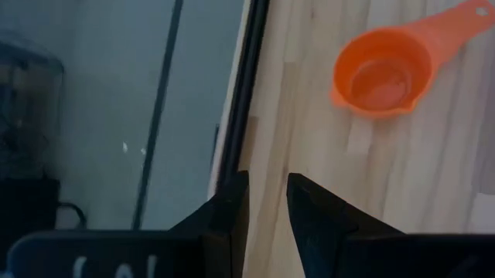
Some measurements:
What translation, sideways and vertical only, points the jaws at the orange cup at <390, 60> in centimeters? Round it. Just 14 cm to the right and 5 cm up.
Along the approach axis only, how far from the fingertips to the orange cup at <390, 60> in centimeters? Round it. 19 cm forward.
